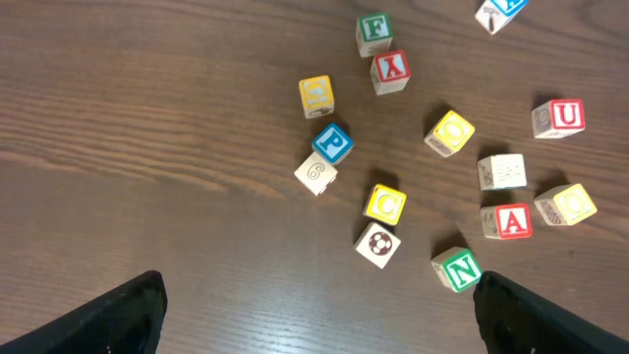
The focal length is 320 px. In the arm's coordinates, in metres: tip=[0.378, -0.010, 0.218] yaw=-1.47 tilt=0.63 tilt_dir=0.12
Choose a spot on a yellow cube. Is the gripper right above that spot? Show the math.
Yellow cube: pixel (315, 87)
Spot straight below the gripper: (317, 250)
Offset right in the image ≈ -0.003 m
Offset up in the image ≈ 0.157 m
Image right, in the arm's axes = (cos(yaw), sin(yaw)) = (cos(-1.47), sin(-1.47)) = (0.101, -0.995)
Image up, in the arm's axes = (-sin(yaw), cos(yaw)) = (0.995, 0.101)
Move = offset right · image right + offset up · image up = -0.003 · (0.101, -0.995) + 0.157 · (0.995, 0.101) = (0.156, 0.019) m
Goal = tip + move = (0.378, -0.010) + (0.156, 0.019) = (0.534, 0.009) m
Length of the move = √(0.156² + 0.019²) = 0.157 m
Lined up (within 0.02 m)? 0.157 ≥ 0.02, so no
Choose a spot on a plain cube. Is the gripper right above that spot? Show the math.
Plain cube: pixel (315, 173)
Spot straight below the gripper: (317, 250)
Offset right in the image ≈ -0.002 m
Offset up in the image ≈ 0.072 m
Image right, in the arm's axes = (cos(yaw), sin(yaw)) = (cos(-1.47), sin(-1.47)) = (0.101, -0.995)
Image up, in the arm's axes = (-sin(yaw), cos(yaw)) = (0.995, 0.101)
Move = offset right · image right + offset up · image up = -0.002 · (0.101, -0.995) + 0.072 · (0.995, 0.101) = (0.071, 0.009) m
Goal = tip + move = (0.378, -0.010) + (0.071, 0.009) = (0.449, -0.001) m
Length of the move = √(0.071² + 0.009²) = 0.072 m
Lined up (within 0.02 m)? 0.072 ≥ 0.02, so no
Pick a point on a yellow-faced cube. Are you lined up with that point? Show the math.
Yellow-faced cube: pixel (387, 200)
Spot straight below the gripper: (317, 250)
Offset right in the image ≈ 0.064 m
Offset up in the image ≈ 0.048 m
Image right, in the arm's axes = (cos(yaw), sin(yaw)) = (cos(-1.47), sin(-1.47)) = (0.101, -0.995)
Image up, in the arm's axes = (-sin(yaw), cos(yaw)) = (0.995, 0.101)
Move = offset right · image right + offset up · image up = 0.064 · (0.101, -0.995) + 0.048 · (0.995, 0.101) = (0.054, -0.059) m
Goal = tip + move = (0.378, -0.010) + (0.054, -0.059) = (0.432, -0.069) m
Length of the move = √(0.054² + (-0.059)²) = 0.080 m
Lined up (within 0.02 m)? 0.080 ≥ 0.02, so no
